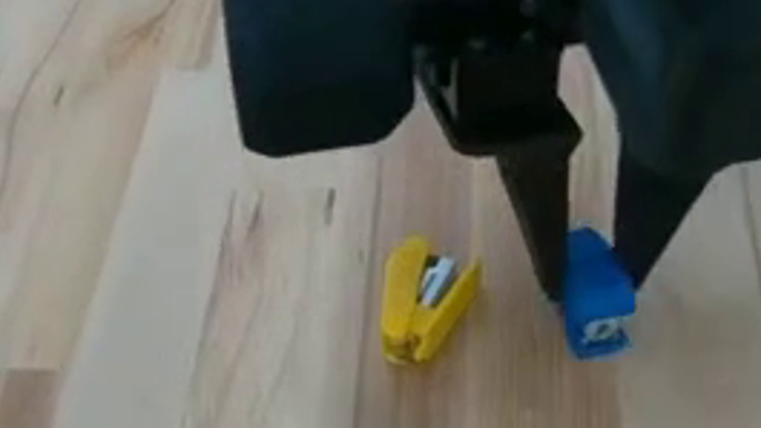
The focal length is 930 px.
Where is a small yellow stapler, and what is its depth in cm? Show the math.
Pixel: (435, 288)
Edges: (393, 362), (440, 258)
Size in the image = √((440 − 393)² + (362 − 258)²) = 114 px
Real size ≈ 3.7 cm
Distance = focal length × real size ÷ size in the image = 930 × 3.7 ÷ 114 = 30.2 cm
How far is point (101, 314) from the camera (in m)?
0.327
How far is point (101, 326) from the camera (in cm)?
32.5
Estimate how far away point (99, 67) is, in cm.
40.9
